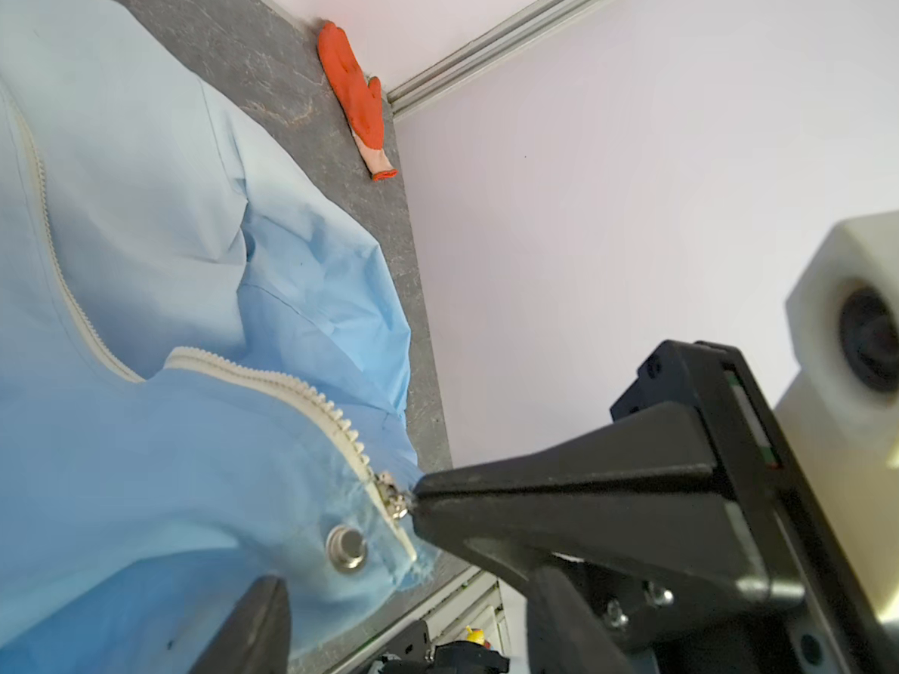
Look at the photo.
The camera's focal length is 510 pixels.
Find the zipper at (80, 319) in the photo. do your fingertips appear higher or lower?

lower

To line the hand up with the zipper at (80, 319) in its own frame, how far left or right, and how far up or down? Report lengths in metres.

left 0.19 m / down 0.05 m

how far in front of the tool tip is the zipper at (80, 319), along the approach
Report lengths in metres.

0.22 m

